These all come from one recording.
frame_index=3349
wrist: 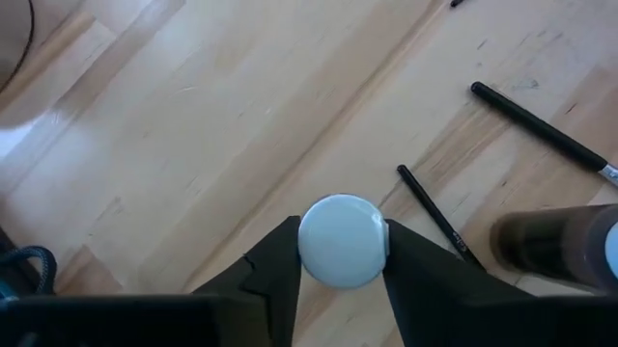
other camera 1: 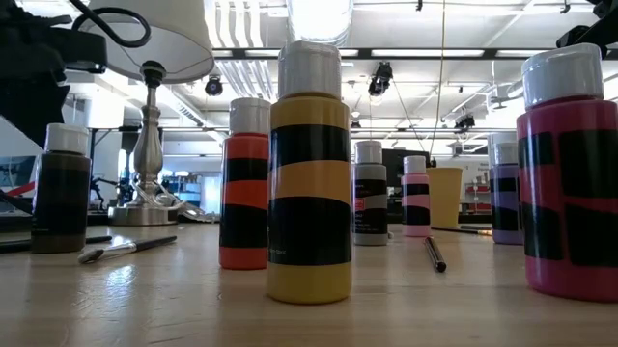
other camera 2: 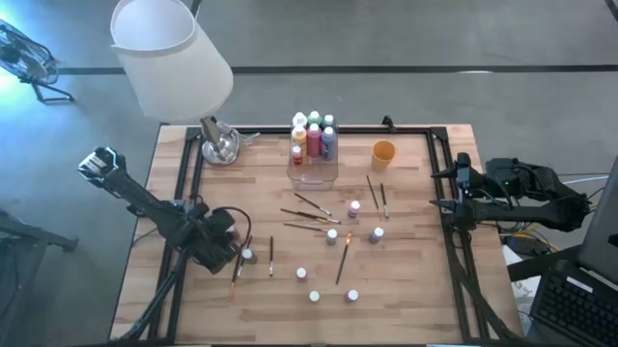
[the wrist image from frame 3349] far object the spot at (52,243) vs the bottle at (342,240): the spot at (52,243)
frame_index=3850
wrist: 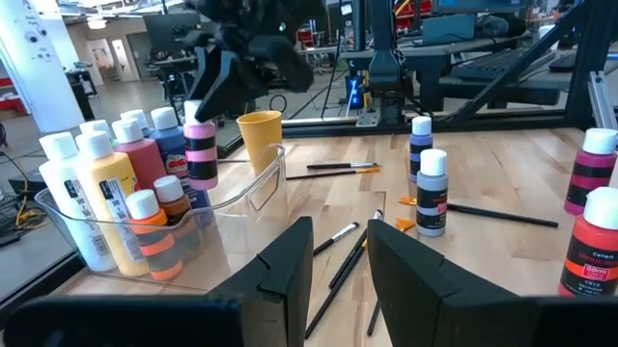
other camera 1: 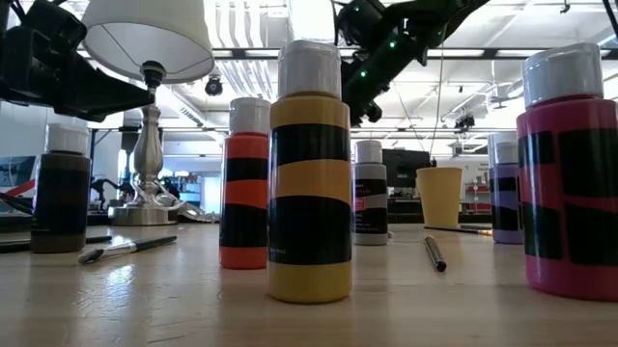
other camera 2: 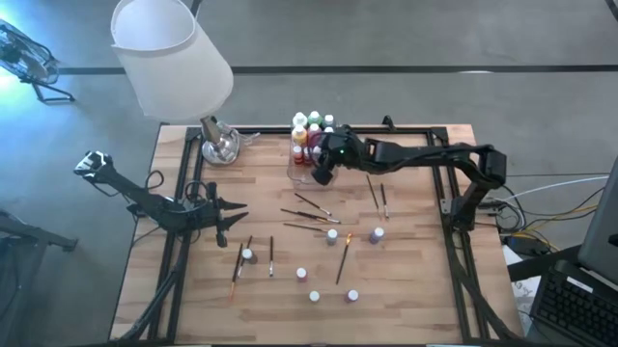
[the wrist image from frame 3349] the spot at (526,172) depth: 0.183 m
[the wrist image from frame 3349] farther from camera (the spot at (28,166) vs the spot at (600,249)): the spot at (28,166)
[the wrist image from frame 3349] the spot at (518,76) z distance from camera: 0.191 m
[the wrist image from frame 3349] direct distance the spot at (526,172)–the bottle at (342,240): 0.150 m
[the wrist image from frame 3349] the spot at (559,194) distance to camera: 0.179 m
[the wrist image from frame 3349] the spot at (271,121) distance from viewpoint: 0.201 m
